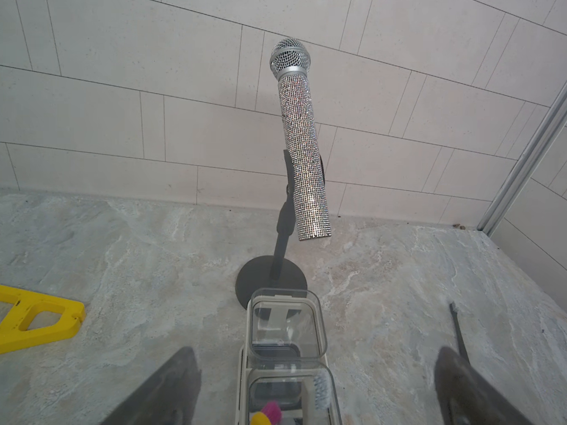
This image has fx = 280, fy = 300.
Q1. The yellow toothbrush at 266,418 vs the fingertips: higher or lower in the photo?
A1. Lower.

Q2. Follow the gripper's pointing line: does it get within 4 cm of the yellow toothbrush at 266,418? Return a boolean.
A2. False

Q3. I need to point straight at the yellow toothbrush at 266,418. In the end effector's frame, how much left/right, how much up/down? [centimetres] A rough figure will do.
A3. Left 3 cm, down 8 cm.

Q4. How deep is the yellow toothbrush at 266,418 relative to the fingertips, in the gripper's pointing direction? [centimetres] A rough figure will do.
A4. 2 cm.

